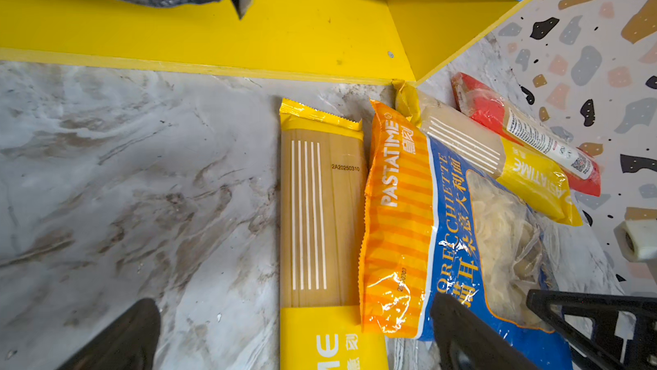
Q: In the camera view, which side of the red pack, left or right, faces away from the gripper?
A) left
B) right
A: B
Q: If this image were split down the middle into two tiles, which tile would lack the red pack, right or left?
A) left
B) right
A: A
